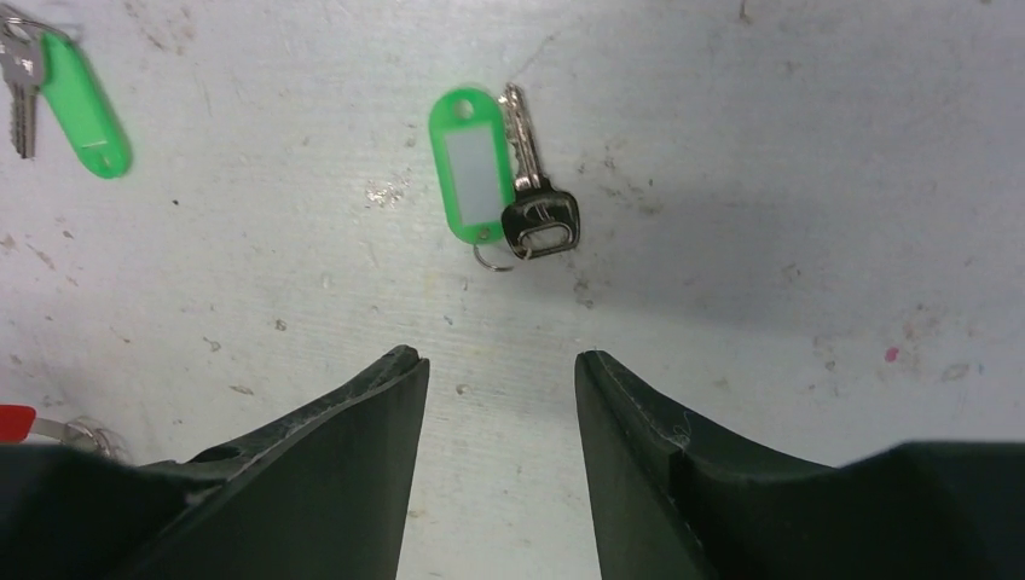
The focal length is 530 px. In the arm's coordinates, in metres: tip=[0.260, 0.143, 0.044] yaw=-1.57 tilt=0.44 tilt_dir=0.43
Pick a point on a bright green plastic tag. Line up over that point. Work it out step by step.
Bright green plastic tag: pixel (73, 93)
Spot straight below the gripper: (521, 290)
Error right in the image ≈ -0.155 m
Error up in the image ≈ 0.063 m
Image right, in the arm's axes = (cos(yaw), sin(yaw)) = (cos(-1.57), sin(-1.57)) = (0.001, -1.000)
Image up, in the arm's axes = (-sin(yaw), cos(yaw)) = (1.000, 0.001)
Move = error right × image right + error up × image up = -0.155 × (0.001, -1.000) + 0.063 × (1.000, 0.001) = (0.063, 0.155) m
Target = tip + move = (0.260, 0.143) + (0.063, 0.155) = (0.323, 0.298) m
Distance to move = √(0.063² + 0.155²) = 0.167 m
Lined up already (within 0.02 m)? 0.167 ≥ 0.02, so no
